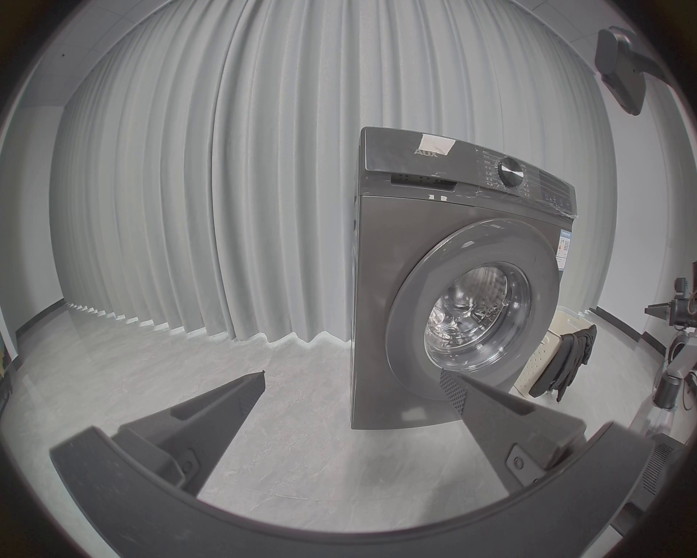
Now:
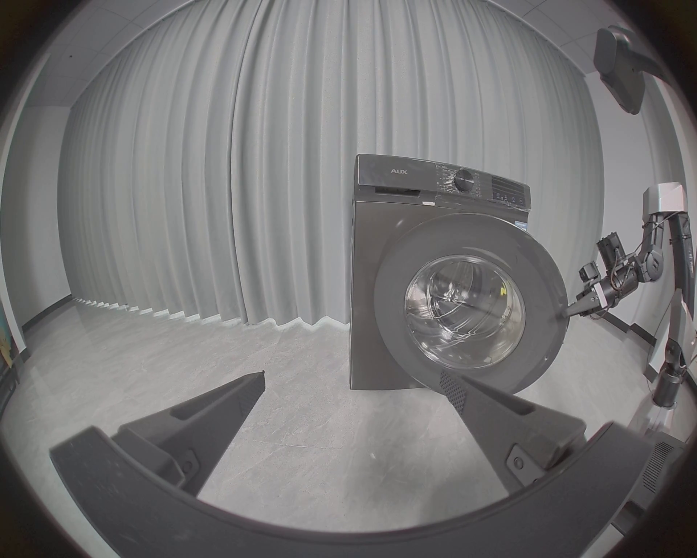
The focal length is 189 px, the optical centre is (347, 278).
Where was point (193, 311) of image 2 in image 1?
[177, 323]
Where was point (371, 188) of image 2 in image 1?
[385, 176]
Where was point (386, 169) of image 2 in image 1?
[407, 148]
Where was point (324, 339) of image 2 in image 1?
[321, 360]
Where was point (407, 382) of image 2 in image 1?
[419, 420]
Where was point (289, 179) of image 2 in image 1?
[279, 173]
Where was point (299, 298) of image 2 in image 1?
[293, 313]
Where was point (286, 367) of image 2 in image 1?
[276, 397]
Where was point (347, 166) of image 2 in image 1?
[348, 161]
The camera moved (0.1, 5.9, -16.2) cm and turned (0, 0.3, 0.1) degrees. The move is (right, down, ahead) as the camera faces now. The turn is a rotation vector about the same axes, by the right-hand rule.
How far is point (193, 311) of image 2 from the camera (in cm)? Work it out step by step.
In image 1: (177, 323)
Lens distortion: too large to triangulate
Depth by eye ≈ 112.7 cm
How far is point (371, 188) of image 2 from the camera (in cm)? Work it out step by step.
In image 1: (385, 176)
Lens distortion: too large to triangulate
Depth by eye ≈ 45.1 cm
